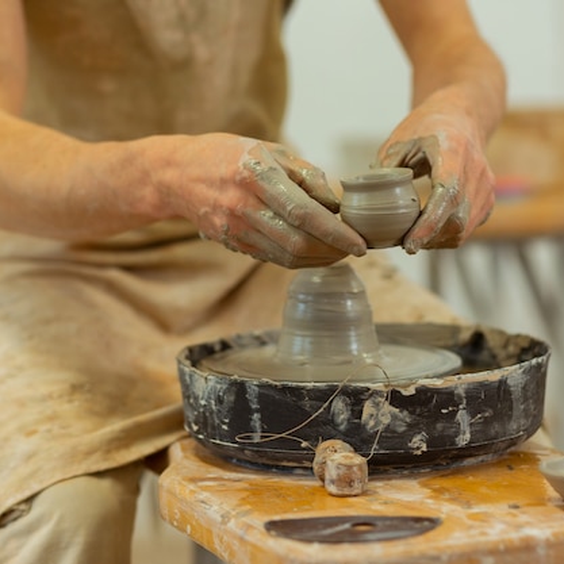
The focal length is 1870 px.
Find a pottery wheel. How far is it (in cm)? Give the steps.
Position in the image: (340, 367)
Edges: (199, 367), (461, 364)
Span in the image = sqrt((461 - 199)**2 + (367 - 364)**2) = 262 px
Real span ~ 25.4 cm
Depth = focal length * real span / span in the image = 1870 * 25.4 / 262 = 181.3 cm
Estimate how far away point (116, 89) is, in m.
2.199
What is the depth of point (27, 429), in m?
1.887
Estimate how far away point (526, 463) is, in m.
1.717
